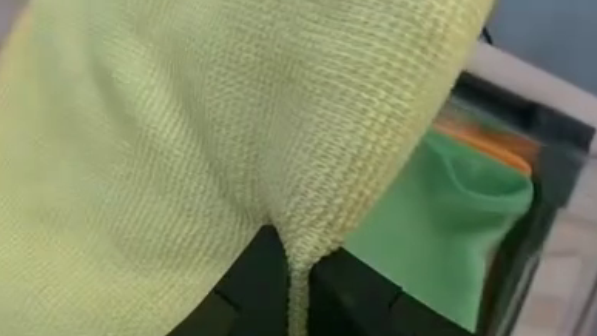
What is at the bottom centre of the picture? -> It is a pair of black gripper fingers.
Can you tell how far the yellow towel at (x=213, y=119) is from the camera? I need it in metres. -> It's about 0.115 m away.
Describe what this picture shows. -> A black gripper pinches a pale yellow textured cloth, with a green cloth and a dark-edged container behind it.
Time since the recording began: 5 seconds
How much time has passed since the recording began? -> 5 seconds have passed since the recording began.
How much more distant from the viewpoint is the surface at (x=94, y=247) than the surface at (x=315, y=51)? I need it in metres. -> The surface at (x=94, y=247) is 0.035 m farther back.
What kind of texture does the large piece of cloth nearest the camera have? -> Woven, waffle-like texture
